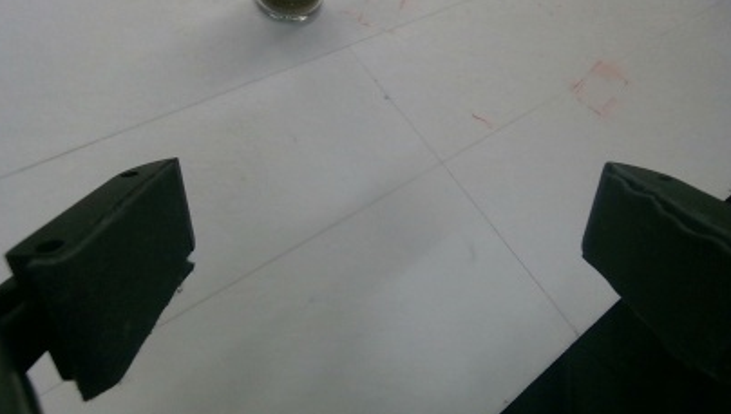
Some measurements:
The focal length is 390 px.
- depth of the surface at (601, 17): 11in
- spatial distance the surface at (547, 69) to the surface at (143, 35): 10in
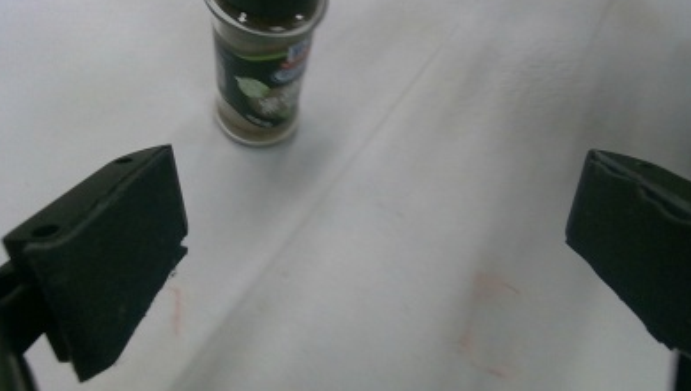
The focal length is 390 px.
- depth of the surface at (559, 75): 11in
- spatial distance the surface at (562, 27) to the surface at (337, 280): 11in
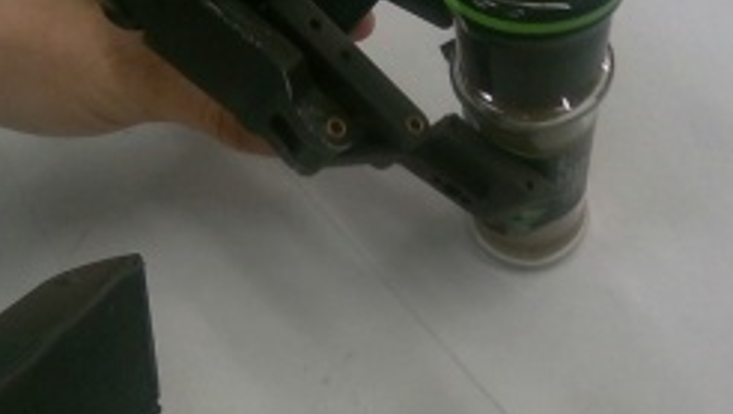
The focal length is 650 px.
- depth of the surface at (195, 403): 8in
- spatial distance the surface at (195, 403) to the surface at (496, 19): 6in
